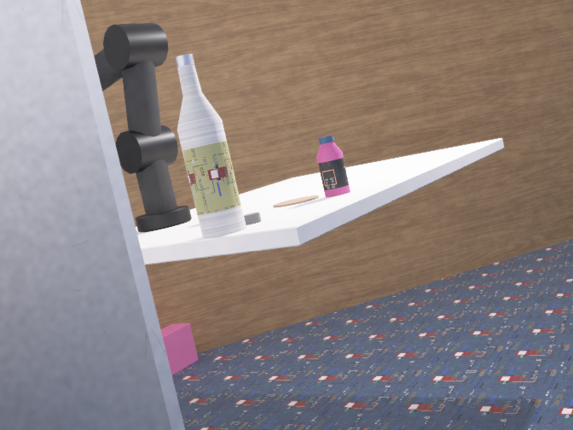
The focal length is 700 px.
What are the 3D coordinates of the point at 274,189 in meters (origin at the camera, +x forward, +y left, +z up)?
(2.009, 0.033, 0.072)

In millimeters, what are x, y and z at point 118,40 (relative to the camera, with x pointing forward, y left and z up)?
(1471, 354, 368)

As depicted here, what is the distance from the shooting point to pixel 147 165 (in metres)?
1.534

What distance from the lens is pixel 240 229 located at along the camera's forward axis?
3.803 ft

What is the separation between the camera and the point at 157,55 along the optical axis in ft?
4.969

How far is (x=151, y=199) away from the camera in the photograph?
1.551 meters

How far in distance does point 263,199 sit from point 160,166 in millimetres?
302

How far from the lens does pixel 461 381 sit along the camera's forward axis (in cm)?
274.0

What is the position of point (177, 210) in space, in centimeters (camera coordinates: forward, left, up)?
(154.5, 24.1, 1.0)

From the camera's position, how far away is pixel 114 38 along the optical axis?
1.479 meters

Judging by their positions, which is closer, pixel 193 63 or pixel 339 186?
pixel 193 63

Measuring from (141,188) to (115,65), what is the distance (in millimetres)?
274

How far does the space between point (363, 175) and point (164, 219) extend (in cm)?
54.9

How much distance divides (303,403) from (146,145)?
1.679 metres

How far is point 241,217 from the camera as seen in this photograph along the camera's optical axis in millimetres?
1168

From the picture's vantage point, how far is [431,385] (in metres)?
2.771

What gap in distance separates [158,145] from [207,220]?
0.449 meters

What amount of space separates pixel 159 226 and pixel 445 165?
66.6 centimetres

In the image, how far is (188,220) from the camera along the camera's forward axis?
1568 millimetres
